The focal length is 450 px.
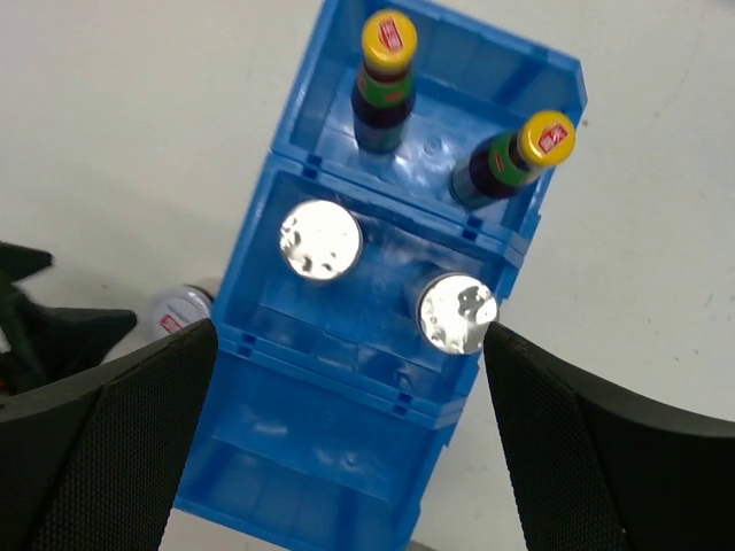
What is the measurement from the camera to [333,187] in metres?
0.35

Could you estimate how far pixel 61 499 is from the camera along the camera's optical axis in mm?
76

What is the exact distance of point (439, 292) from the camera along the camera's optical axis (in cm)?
31.7

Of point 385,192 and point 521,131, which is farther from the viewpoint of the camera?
point 385,192

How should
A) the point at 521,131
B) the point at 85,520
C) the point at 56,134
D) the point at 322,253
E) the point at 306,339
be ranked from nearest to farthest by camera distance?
the point at 85,520
the point at 521,131
the point at 322,253
the point at 306,339
the point at 56,134

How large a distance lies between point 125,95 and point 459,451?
1.666 ft

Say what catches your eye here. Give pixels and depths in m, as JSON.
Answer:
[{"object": "blue bin", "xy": [345, 459], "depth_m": 0.478}]

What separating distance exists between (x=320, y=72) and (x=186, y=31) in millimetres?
181

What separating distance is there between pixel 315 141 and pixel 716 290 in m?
0.44

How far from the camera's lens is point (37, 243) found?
1.524 feet

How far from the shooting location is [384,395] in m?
0.36

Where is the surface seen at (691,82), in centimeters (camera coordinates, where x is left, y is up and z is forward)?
(-32.8, 20.3, 45.0)

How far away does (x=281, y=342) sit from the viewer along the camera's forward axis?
38.6 cm

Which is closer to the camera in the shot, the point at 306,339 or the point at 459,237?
the point at 459,237

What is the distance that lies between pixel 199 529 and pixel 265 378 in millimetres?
186

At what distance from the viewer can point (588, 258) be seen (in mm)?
465

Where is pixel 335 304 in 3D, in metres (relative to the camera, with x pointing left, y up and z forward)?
(0.033, -0.023, 0.466)

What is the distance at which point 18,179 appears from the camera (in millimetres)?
459
